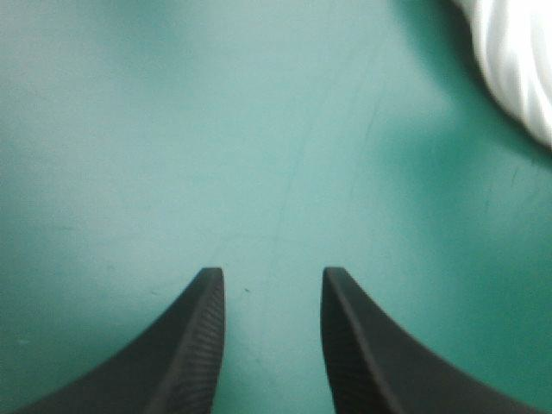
Find which of the spot at pixel (146, 310) and the spot at pixel (391, 78) lies farther from the camera.
(A) the spot at pixel (146, 310) (B) the spot at pixel (391, 78)
Answer: B
Find which of the spot at pixel (220, 15) and the spot at pixel (222, 328) lies farther from the camera.
(A) the spot at pixel (222, 328) (B) the spot at pixel (220, 15)
Answer: B
Find which of the spot at pixel (25, 53) and the spot at pixel (20, 348) lies farther from the camera.
(A) the spot at pixel (20, 348) (B) the spot at pixel (25, 53)
Answer: B
Any idea how far the spot at pixel (220, 15) is from the spot at pixel (146, 310)?
(A) 15.1 cm (B) 28.6 cm (C) 54.1 cm (D) 102.4 cm
Answer: A
What's the camera depth reading for the spot at pixel (348, 78)?
(A) 24.1 cm (B) 42.5 cm
Answer: A
